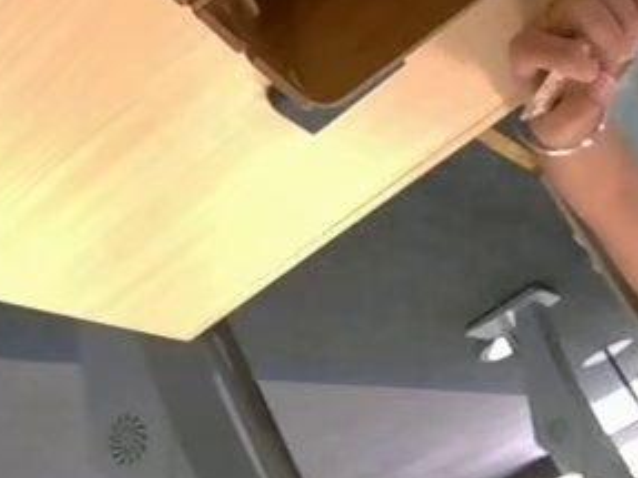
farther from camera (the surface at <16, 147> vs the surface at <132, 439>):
the surface at <132, 439>
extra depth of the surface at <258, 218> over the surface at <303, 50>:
1.1 ft
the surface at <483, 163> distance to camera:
8.8 ft
